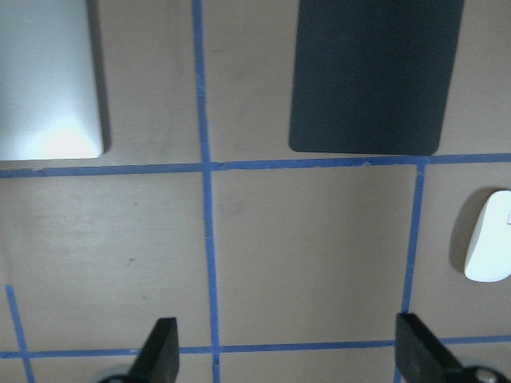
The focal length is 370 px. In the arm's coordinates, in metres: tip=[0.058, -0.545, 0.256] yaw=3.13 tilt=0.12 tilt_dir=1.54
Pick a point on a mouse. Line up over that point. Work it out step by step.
Mouse: at (489, 254)
Going straight down, the gripper lands at: (268, 192)
Gap right in the image ≈ 0.257 m
Gap up in the image ≈ -0.078 m
Image right, in the arm's axes = (cos(yaw), sin(yaw)) = (cos(3.13), sin(3.13)) = (-1.000, 0.012)
Image up, in the arm's axes = (-sin(yaw), cos(yaw)) = (-0.012, -1.000)
Move = gap right * image right + gap up * image up = 0.257 * (-1.000, 0.012) + (-0.078) * (-0.012, -1.000) = (-0.256, 0.081) m
Goal = tip + move = (0.058, -0.545) + (-0.256, 0.081) = (-0.198, -0.464) m
Distance to move = sqrt((-0.256)^2 + 0.081^2) = 0.269 m
Lined up to begin with (within 0.02 m)? 0.269 >= 0.02, so no
